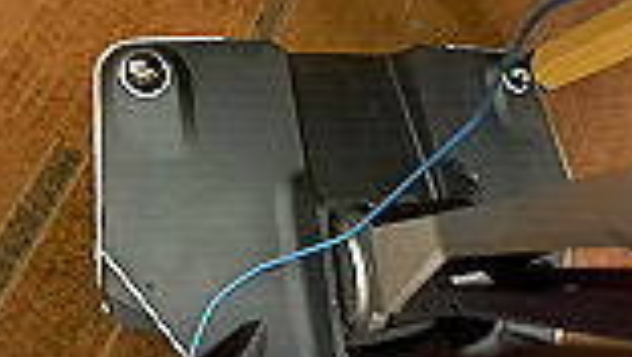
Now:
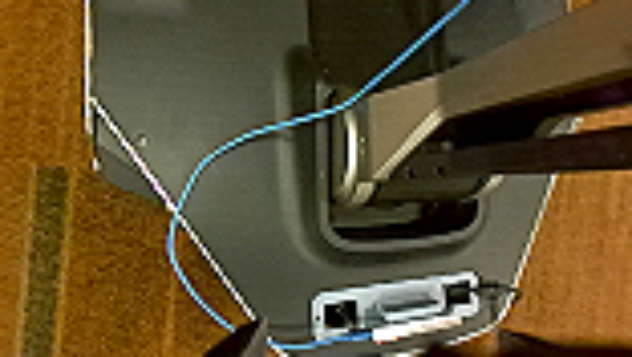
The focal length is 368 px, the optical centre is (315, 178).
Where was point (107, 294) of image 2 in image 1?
[61, 288]
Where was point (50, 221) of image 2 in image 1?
[44, 196]
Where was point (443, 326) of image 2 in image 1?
out of view
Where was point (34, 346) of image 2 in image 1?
out of view
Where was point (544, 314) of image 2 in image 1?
out of view
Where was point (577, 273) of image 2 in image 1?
out of view
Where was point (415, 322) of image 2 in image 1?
out of view
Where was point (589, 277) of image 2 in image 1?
out of view
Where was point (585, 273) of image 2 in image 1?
out of view
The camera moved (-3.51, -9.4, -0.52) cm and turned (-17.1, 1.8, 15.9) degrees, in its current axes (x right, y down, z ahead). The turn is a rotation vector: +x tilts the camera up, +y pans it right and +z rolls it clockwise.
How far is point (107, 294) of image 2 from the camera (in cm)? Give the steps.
Same point in image 1: (61, 288)
Lens distortion: small
With the camera's turn undone = (61, 288) rotated by (17.1, -1.8, -15.9) degrees = (85, 240)
Parallax in y = 240 - 294 = -54 px
Pixels from centre = 240 - 178 = 62 px
Depth = (focal length × move down - pixels from centre × move ahead) / parallax = (368 × (-9.4) - 62 × (-0.52)) / (-54) = (-3459.2 - (-32.24)) / (-54) = -3426.96 / (-54) = 63.5 cm
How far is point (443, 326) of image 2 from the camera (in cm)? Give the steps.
Same point in image 1: out of view, so can't triangulate
Estimated depth ≈ 45.1 cm
